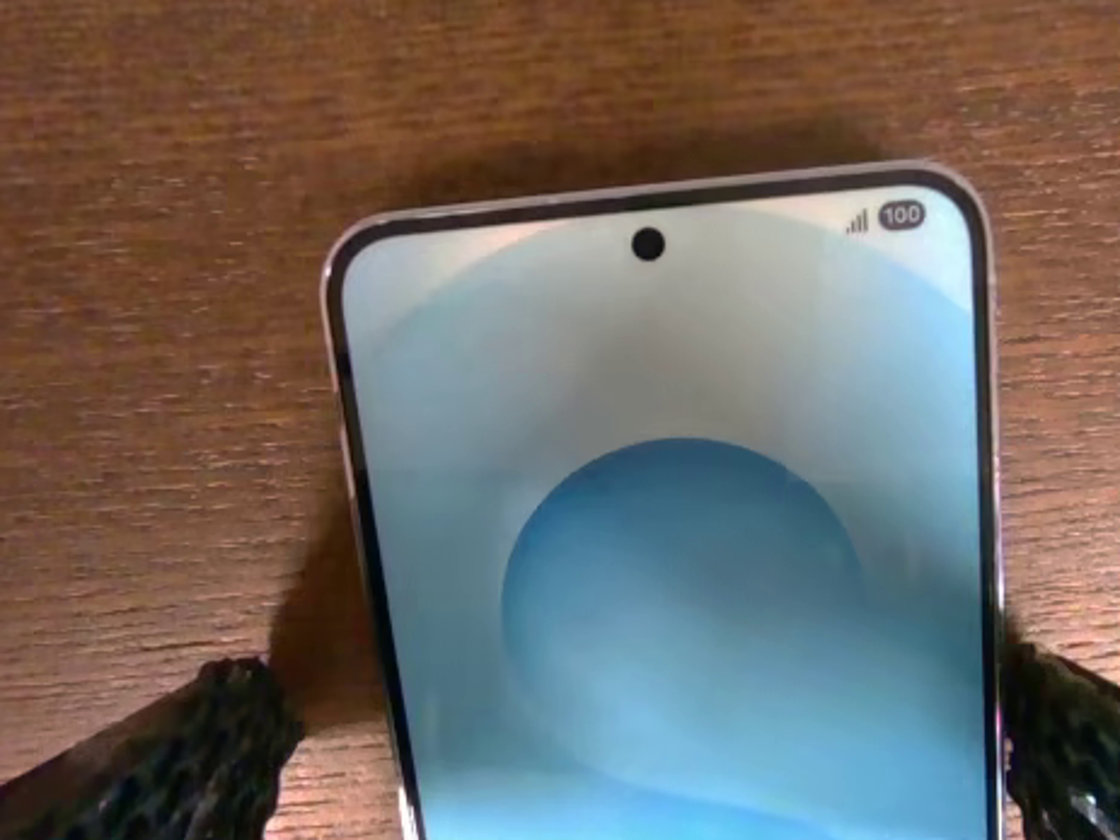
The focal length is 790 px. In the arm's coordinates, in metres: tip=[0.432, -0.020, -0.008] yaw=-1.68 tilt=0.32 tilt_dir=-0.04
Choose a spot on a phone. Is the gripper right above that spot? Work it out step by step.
Phone: at (666, 369)
Going straight down, the gripper lands at: (647, 700)
Offset right in the picture ~ 0.002 m
Offset up in the picture ~ 0.040 m
Picture right, in the arm's axes = (cos(yaw), sin(yaw)) = (cos(-1.68), sin(-1.68)) = (-0.109, -0.994)
Picture up, in the arm's axes = (-sin(yaw), cos(yaw)) = (0.994, -0.109)
Move = offset right * picture right + offset up * picture up = 0.002 * (-0.109, -0.994) + 0.040 * (0.994, -0.109) = (0.040, -0.006) m
Target = tip + move = (0.432, -0.020) + (0.040, -0.006) = (0.472, -0.026) m
Length of the move = sqrt(0.040**2 + (-0.006)**2) = 0.040 m
Lined up (within 0.02 m)? 0.040 >= 0.02, so no
